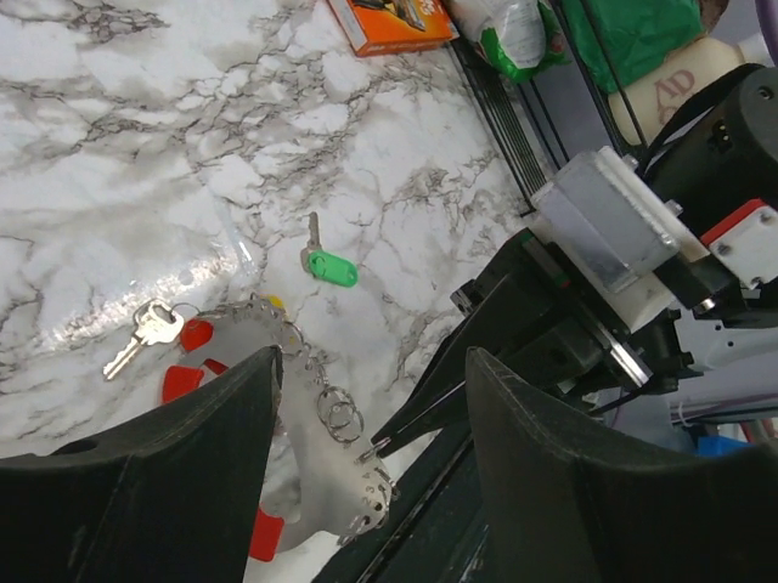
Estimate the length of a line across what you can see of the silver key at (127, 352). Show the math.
Physical size ~ 5.2 cm
Edges: (104, 376), (172, 308)
Size in the image = sqrt((172 - 104)**2 + (376 - 308)**2) = 96 px
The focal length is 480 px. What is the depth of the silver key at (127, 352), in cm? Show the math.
Distance = focal length * physical size / size in the image = 480 * 5.2 / 96 = 26.0 cm
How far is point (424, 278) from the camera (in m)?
0.460
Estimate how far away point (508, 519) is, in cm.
9.1
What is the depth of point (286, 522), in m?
0.242
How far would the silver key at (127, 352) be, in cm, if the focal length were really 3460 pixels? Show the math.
Distance = focal length * physical size / size in the image = 3460 * 5.2 / 96 = 187.4 cm
